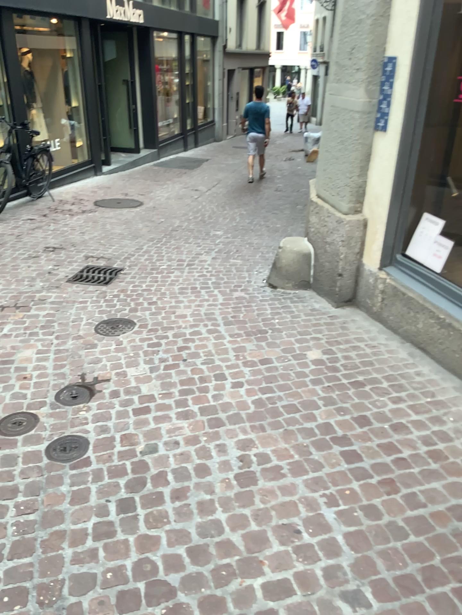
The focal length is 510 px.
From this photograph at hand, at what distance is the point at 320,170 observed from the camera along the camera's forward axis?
404 centimetres

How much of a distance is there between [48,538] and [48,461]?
46 centimetres

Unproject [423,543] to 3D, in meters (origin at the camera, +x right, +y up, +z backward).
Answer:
(0.72, -0.90, -1.89)

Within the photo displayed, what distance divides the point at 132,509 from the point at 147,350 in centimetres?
138

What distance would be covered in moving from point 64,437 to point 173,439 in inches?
21.1

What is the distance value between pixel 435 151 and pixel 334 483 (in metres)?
2.31

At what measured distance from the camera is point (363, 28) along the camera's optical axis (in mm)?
3260

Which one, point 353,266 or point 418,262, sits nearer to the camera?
point 418,262

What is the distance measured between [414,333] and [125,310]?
2128 mm

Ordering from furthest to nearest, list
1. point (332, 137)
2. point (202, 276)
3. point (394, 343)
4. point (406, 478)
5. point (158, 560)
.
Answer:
point (202, 276), point (332, 137), point (394, 343), point (406, 478), point (158, 560)

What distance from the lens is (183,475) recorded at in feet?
7.41

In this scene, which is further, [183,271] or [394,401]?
[183,271]

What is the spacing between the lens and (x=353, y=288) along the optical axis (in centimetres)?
393

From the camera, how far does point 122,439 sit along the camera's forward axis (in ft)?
8.18

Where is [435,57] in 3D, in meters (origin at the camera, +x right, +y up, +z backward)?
(1.26, 1.49, -3.11)

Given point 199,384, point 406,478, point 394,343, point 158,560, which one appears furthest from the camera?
point 394,343

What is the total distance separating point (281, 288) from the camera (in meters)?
4.33

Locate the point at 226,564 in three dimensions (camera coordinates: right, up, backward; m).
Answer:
(-0.01, -0.94, -1.81)

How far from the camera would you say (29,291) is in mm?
4355

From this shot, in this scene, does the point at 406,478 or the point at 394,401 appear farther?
the point at 394,401

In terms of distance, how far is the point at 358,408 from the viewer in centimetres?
270

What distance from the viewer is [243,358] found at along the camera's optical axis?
3.23 meters

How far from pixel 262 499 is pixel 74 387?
1.36 metres
